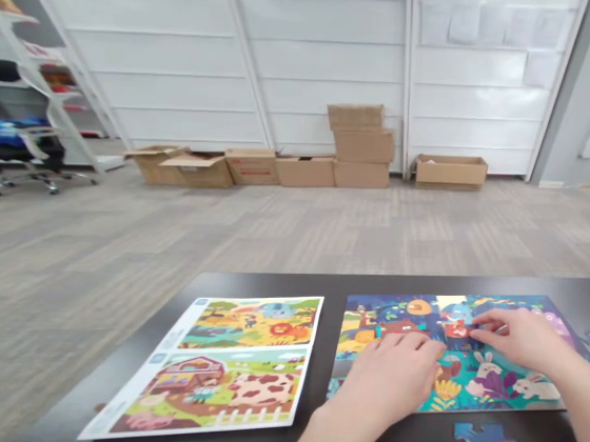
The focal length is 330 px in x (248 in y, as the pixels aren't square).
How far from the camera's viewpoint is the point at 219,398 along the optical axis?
0.33 m

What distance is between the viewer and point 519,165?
2.66 metres

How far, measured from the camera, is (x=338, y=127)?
101.08 inches

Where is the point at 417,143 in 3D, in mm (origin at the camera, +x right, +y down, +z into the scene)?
(991, -853, 2780)

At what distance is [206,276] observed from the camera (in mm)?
1710

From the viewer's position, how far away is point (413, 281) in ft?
4.57

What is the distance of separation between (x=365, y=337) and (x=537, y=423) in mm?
226

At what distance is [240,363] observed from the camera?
37.8 cm

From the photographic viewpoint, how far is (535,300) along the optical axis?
15.30 inches

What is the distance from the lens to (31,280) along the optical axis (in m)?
1.93

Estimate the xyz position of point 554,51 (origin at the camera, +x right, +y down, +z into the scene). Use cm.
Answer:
(173.4, -154.9, 216.7)

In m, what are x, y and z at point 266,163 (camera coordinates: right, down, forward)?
(-0.173, -0.569, 3.015)

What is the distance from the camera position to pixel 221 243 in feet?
6.64
